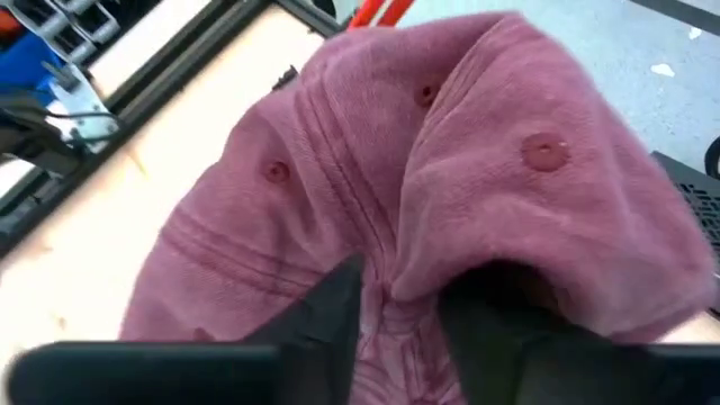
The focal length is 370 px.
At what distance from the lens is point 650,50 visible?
1.24 m

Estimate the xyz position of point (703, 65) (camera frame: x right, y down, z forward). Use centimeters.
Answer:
(110.6, -45.5, 117.3)

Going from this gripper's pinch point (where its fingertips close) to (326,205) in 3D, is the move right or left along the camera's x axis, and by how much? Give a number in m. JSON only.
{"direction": "left", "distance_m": 0.023}

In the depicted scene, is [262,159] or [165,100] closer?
[262,159]

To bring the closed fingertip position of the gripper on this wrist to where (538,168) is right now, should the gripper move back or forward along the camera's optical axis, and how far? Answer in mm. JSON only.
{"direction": "back", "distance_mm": 25}

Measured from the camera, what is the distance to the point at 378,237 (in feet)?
0.40

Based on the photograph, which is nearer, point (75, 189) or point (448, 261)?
point (448, 261)

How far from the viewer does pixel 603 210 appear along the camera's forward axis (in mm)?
79

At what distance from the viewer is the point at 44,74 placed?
6.316 feet

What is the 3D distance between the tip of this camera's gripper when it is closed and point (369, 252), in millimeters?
17

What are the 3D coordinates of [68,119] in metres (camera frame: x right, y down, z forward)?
(-0.423, -0.124, 0.518)

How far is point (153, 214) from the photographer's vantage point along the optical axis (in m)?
0.46

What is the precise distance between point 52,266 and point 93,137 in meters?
0.18

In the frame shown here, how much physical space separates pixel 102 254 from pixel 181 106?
224 millimetres

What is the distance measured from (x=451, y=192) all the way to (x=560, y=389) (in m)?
0.05

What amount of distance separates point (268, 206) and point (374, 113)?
0.05 meters

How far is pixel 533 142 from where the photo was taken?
0.09 m

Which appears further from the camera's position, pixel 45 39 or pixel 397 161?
pixel 45 39

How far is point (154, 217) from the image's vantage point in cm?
46.2

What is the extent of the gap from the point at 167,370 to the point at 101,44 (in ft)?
7.92

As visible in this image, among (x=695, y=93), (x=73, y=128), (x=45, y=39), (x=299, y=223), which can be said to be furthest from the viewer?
(x=45, y=39)

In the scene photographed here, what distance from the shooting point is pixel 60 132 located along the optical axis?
0.48 meters

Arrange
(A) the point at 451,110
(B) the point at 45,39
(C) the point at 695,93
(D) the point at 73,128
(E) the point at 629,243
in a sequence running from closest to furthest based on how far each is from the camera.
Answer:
(E) the point at 629,243, (A) the point at 451,110, (D) the point at 73,128, (C) the point at 695,93, (B) the point at 45,39

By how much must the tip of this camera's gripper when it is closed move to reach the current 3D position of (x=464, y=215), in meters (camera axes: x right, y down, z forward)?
(0.014, -0.016, -0.022)

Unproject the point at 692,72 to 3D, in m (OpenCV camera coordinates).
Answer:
(1.071, -0.434, 1.174)

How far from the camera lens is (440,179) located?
9.2cm

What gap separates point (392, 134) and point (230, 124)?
41.2cm
